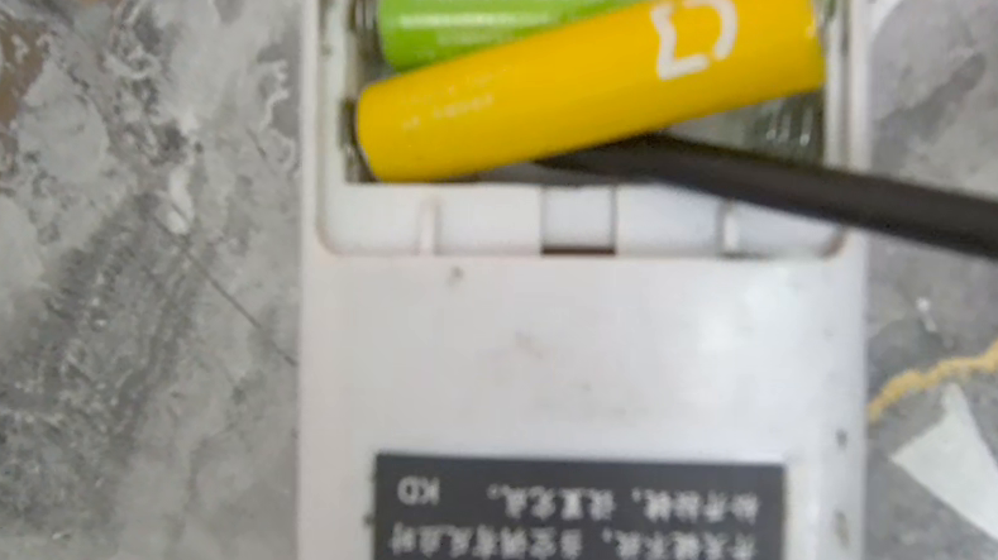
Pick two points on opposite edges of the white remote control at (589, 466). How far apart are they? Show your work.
Real size ≈ 5.2 cm
Endpoints: (298, 465), (864, 468)
Size in the image = √((864 - 298)² + (468 - 465)²) = 566 px
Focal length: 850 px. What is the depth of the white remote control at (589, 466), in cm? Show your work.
Distance = focal length × real size / size in the image = 850 × 5.2 / 566 = 7.8 cm
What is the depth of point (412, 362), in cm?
7.8
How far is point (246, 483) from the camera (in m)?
0.108
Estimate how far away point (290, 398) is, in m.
0.106
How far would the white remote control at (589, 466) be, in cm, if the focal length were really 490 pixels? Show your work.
Distance = focal length × real size / size in the image = 490 × 5.2 / 566 = 4.5 cm
